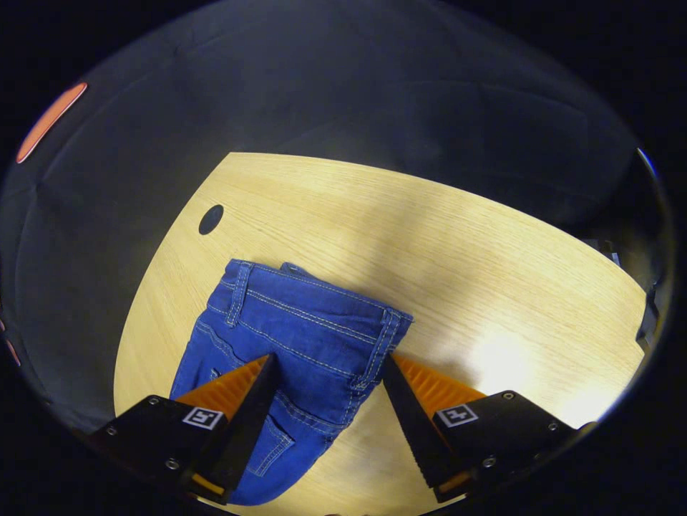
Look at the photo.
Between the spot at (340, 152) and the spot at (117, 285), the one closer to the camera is the spot at (117, 285).
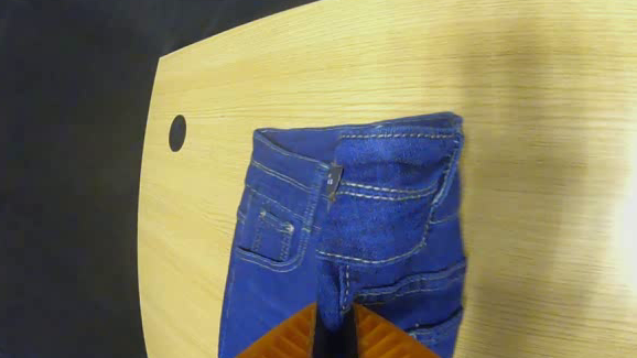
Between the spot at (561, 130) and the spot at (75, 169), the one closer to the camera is the spot at (561, 130).
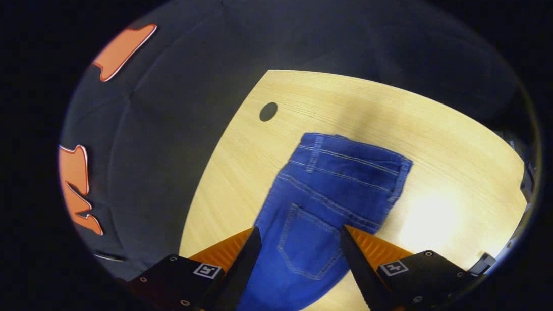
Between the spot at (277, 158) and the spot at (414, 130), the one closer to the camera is the spot at (414, 130).
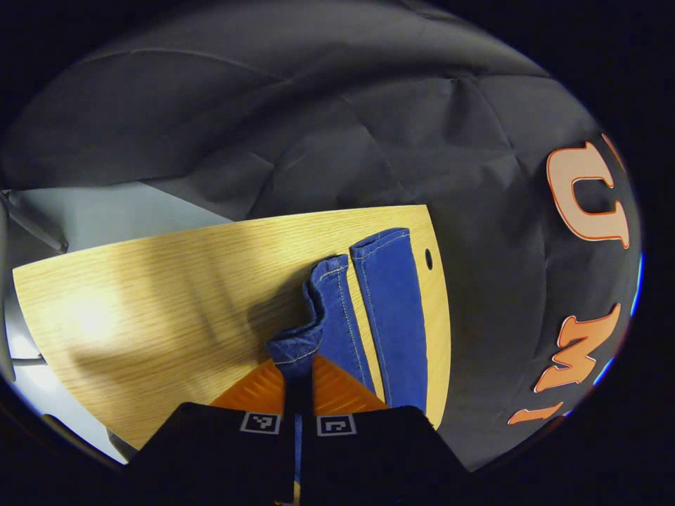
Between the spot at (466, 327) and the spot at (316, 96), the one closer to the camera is the spot at (316, 96).
